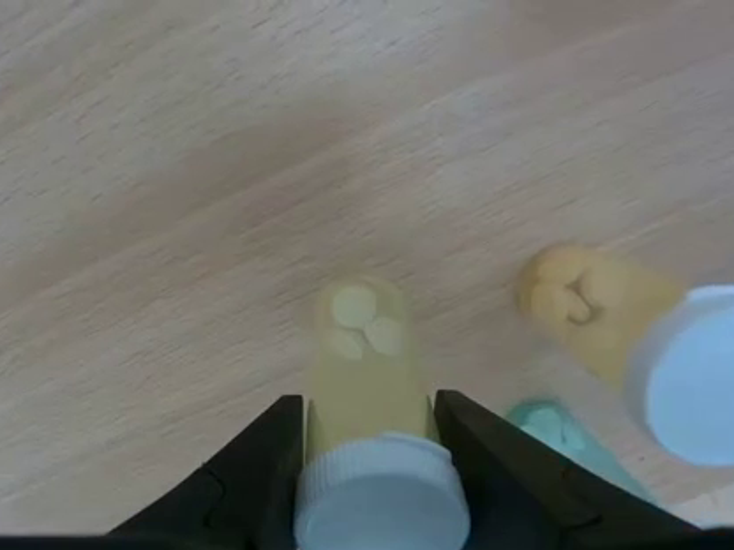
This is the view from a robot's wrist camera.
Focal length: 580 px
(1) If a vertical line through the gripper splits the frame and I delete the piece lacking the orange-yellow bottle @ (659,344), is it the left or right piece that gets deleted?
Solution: Left
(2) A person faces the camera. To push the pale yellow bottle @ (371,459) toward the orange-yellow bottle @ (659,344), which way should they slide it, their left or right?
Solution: Left
